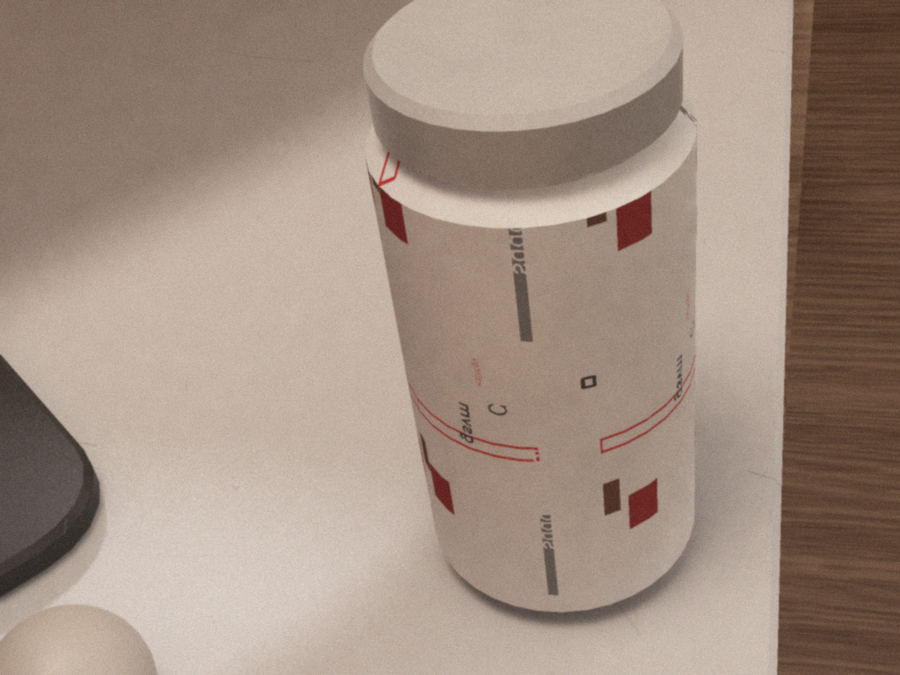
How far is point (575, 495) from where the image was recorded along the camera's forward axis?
0.886ft

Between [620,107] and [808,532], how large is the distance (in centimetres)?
117.7

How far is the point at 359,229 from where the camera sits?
0.428 meters

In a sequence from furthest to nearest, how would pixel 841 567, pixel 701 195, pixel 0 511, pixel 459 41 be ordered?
pixel 841 567 → pixel 701 195 → pixel 0 511 → pixel 459 41

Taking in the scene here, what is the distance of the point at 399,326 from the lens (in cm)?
26.9

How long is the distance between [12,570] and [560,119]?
0.190 meters

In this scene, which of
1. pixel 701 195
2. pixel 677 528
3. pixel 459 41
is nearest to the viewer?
pixel 459 41

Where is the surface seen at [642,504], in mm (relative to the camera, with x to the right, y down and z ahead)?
(41, 36, 279)

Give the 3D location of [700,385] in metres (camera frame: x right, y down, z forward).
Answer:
(0.068, 0.013, 0.354)

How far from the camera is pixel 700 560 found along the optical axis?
1.015 ft

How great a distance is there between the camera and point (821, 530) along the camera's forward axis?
132.2cm

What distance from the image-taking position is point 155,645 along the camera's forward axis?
30.9 cm

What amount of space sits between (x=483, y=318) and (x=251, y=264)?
7.61 inches

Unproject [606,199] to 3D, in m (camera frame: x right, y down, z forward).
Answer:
(0.027, -0.024, 0.227)

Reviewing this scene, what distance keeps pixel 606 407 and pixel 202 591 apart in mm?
122

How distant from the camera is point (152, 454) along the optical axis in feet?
1.178

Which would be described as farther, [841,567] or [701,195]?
[841,567]

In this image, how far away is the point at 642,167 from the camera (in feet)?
0.755

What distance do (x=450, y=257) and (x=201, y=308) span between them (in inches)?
7.40

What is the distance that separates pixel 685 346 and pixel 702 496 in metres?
0.071

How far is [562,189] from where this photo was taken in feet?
0.741

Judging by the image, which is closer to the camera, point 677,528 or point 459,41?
point 459,41

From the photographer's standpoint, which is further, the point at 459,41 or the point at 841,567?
the point at 841,567
